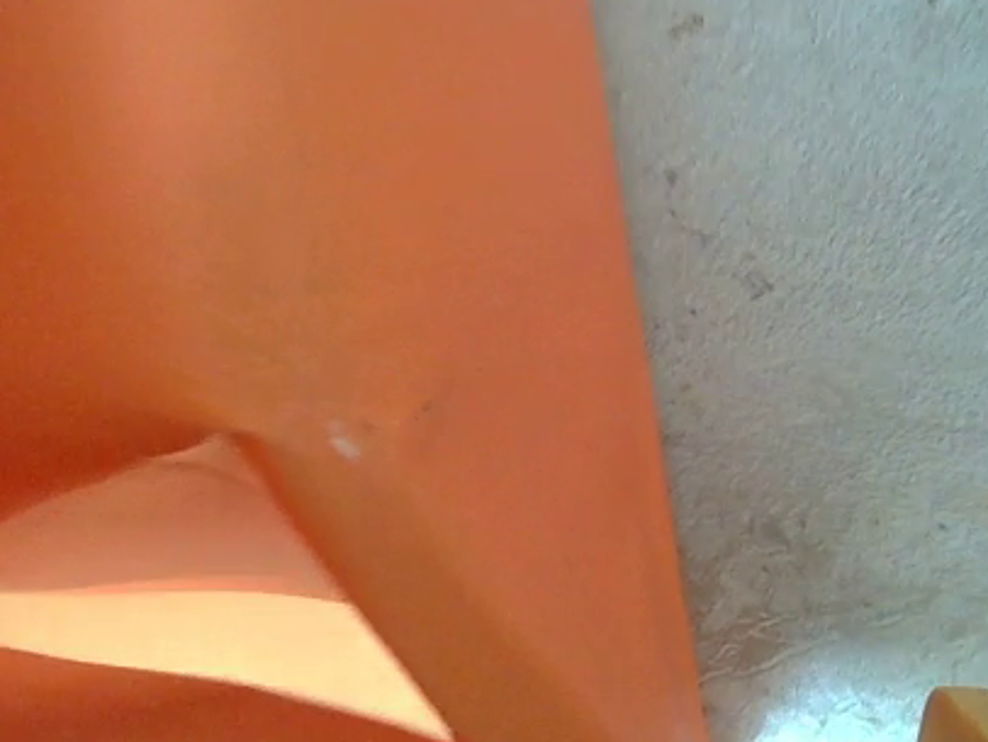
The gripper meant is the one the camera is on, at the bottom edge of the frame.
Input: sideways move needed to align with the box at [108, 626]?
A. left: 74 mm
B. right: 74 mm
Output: A
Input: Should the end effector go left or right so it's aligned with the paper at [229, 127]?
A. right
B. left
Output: B
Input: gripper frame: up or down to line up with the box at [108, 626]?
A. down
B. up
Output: A
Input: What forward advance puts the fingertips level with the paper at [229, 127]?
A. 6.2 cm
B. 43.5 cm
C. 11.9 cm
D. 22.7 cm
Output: A
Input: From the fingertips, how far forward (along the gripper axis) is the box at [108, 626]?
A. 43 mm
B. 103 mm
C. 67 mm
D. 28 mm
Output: A
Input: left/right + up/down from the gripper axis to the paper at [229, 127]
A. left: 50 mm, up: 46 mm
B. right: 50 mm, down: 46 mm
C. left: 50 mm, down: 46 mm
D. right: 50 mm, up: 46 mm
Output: A
